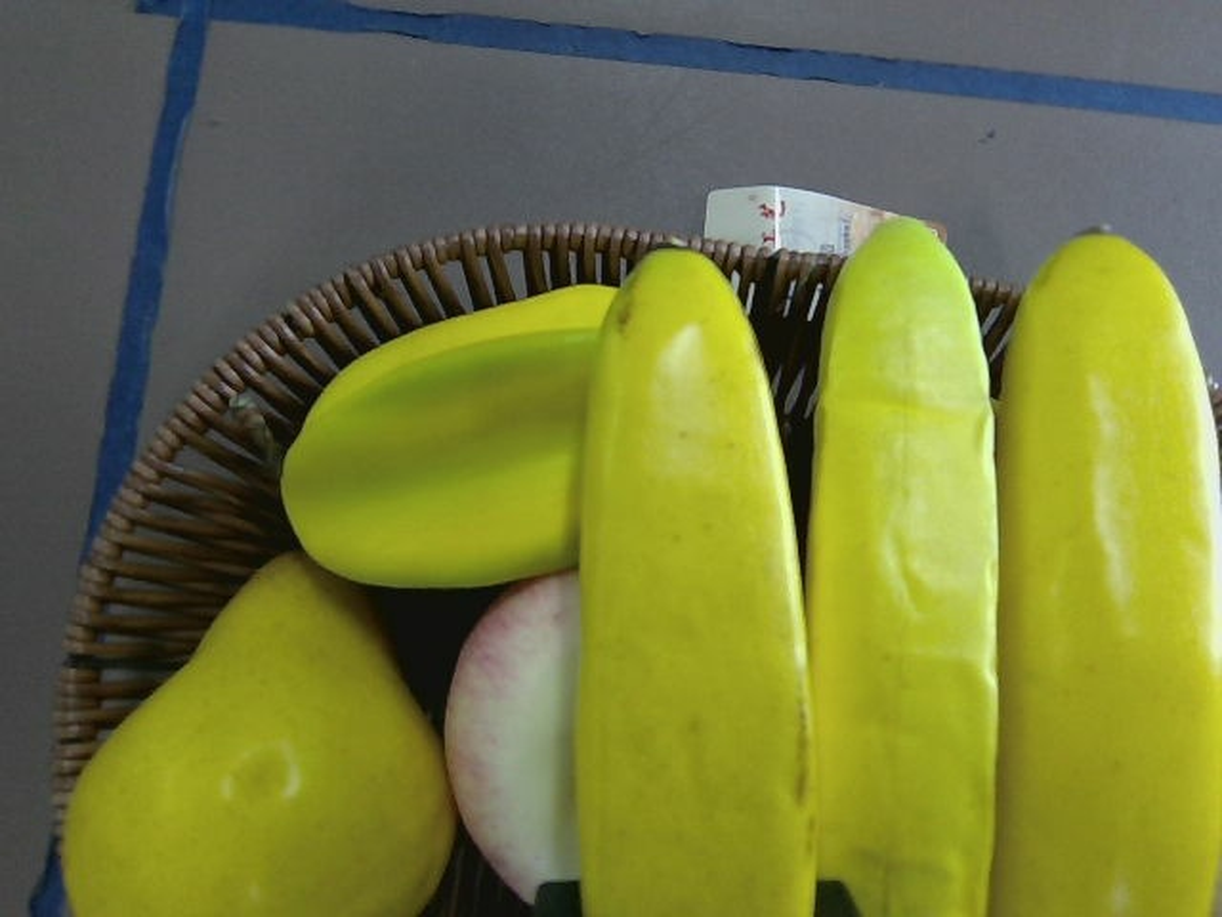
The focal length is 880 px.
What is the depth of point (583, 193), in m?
0.26
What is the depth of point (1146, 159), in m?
0.27
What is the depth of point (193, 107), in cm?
26.2
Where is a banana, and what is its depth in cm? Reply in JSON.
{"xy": [694, 682], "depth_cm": 13.7}
